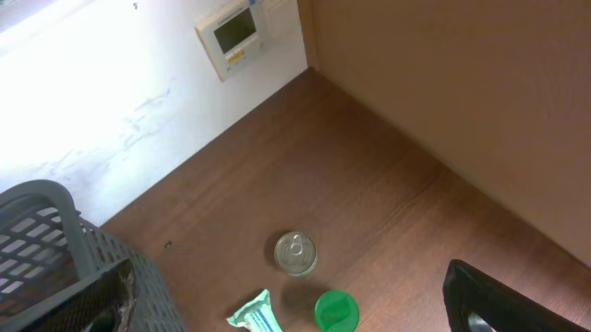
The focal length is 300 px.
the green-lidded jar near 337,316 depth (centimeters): 43.1
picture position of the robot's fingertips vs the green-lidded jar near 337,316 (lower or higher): higher
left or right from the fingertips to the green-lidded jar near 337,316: right
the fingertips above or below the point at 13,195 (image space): below
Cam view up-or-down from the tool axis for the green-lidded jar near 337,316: down
